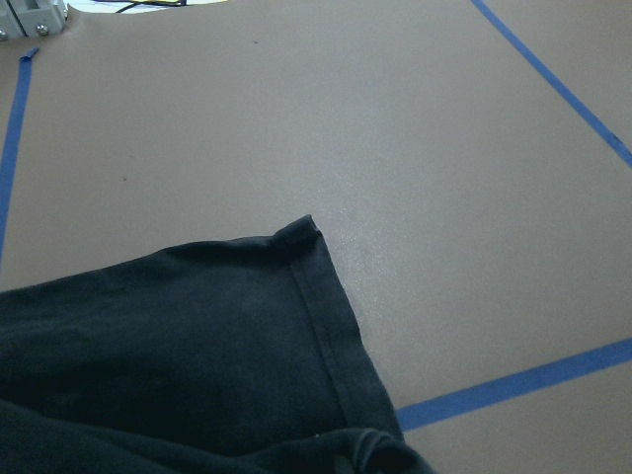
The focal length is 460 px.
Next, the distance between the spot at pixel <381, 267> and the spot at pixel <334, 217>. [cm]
around 4.3 cm
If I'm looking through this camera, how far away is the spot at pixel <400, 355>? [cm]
around 22.1 cm
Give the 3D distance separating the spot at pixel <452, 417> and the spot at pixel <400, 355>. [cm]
around 3.5 cm
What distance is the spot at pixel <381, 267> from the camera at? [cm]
around 25.2 cm
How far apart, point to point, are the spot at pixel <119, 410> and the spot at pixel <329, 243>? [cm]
around 13.3 cm
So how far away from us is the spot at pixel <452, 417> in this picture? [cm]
around 20.3 cm
